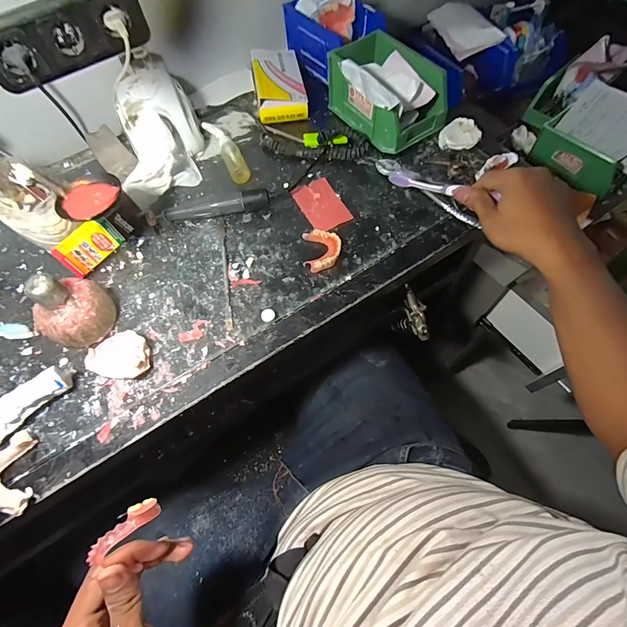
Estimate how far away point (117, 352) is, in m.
0.39
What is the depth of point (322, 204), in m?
0.49
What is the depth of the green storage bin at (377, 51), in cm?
52.6
